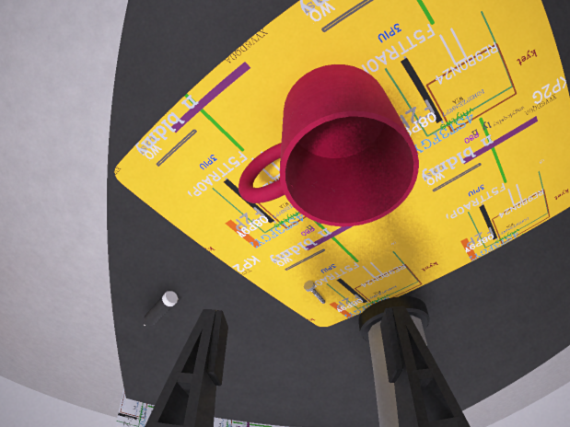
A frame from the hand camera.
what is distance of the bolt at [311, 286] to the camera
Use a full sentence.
Measured from the camera, the bolt at [311, 286] is 14.3 in away.

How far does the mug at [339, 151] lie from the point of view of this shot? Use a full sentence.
The z-distance from the camera to the mug at [339, 151] is 10.3 in.

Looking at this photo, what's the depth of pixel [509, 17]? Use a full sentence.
The picture puts pixel [509, 17] at a depth of 7.3 in.

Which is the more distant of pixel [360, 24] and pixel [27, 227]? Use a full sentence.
Of the pair pixel [360, 24] and pixel [27, 227], the one farther out is pixel [27, 227].

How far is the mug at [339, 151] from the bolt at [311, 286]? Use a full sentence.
Measured point to point, the mug at [339, 151] and the bolt at [311, 286] are 6.4 in apart.

